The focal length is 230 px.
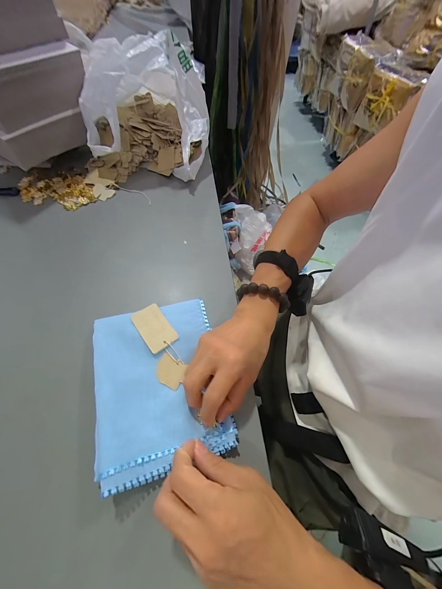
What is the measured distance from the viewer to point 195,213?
0.48m

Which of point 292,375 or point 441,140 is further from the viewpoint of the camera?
point 292,375

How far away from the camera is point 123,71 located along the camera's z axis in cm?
39.7

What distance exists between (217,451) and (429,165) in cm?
35.3

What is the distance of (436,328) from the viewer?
0.19 metres

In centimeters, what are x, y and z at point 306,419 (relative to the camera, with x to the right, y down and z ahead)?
(13.9, 20.2, 37.1)

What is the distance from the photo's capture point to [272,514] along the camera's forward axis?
19.2 cm

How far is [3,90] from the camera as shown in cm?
36.6

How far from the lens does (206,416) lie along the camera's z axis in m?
0.25

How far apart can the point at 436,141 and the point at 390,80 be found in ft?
4.89

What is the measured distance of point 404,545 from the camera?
0.690ft

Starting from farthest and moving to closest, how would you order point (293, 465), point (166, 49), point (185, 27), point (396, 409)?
1. point (185, 27)
2. point (166, 49)
3. point (293, 465)
4. point (396, 409)

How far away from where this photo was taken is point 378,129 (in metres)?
1.23

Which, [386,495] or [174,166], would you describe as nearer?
[386,495]

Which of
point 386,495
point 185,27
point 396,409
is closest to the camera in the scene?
point 396,409

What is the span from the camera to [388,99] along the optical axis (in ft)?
3.78

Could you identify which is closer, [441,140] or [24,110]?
[441,140]

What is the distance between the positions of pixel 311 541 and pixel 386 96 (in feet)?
5.68

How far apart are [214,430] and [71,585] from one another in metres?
0.31

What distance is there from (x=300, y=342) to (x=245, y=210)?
840 millimetres

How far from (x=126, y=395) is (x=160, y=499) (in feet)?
0.36

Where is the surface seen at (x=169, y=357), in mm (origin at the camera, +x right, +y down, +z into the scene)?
(-68, 82, 299)

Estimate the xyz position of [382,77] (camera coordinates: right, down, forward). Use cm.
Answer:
(83.2, -112.3, 118.4)
